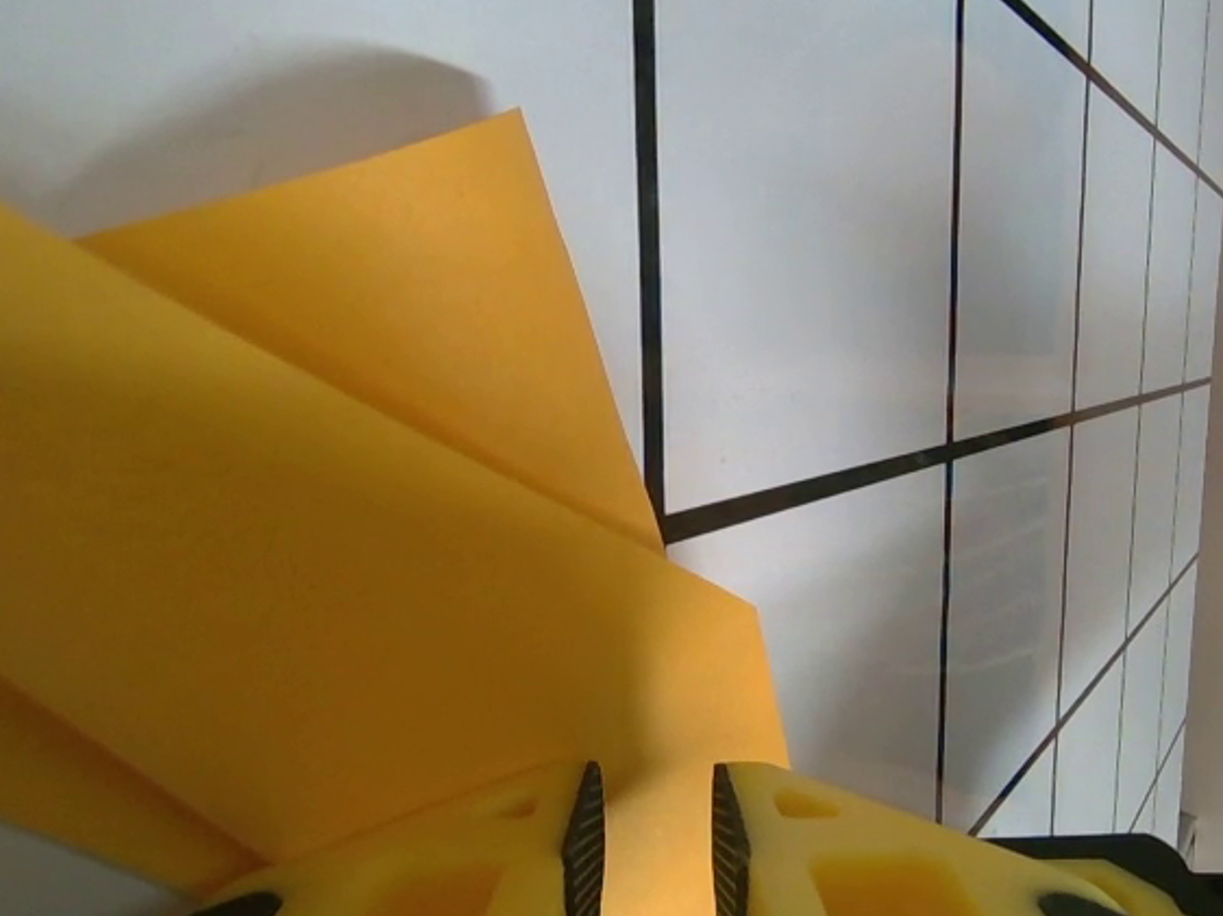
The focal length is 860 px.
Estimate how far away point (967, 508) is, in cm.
19.7
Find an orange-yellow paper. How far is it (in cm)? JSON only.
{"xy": [316, 621], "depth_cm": 7.2}
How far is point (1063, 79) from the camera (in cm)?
22.8
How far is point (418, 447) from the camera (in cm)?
7.8
